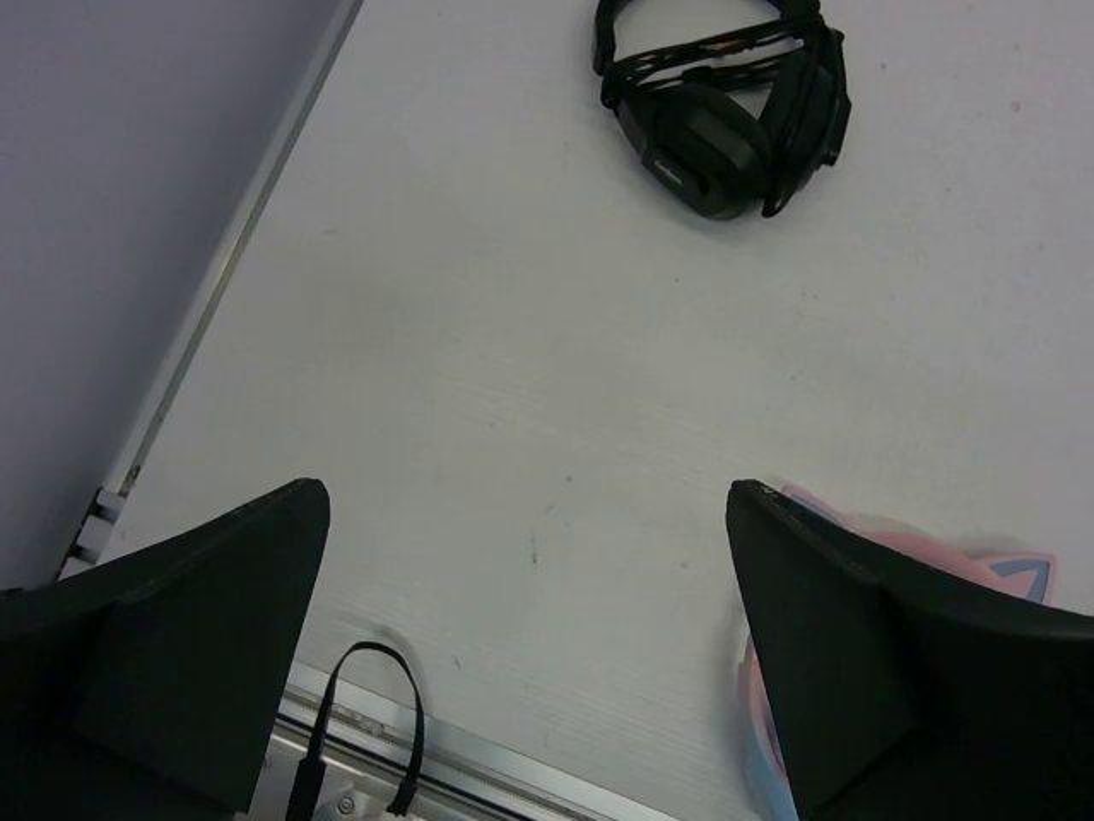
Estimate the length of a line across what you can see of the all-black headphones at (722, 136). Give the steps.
True size: about 12.0 cm
Edges: (722, 35), (722, 218)
Size in pixels = 218 - 35 = 183 px
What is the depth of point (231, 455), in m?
0.43
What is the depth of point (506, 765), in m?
0.41
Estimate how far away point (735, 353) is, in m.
0.45
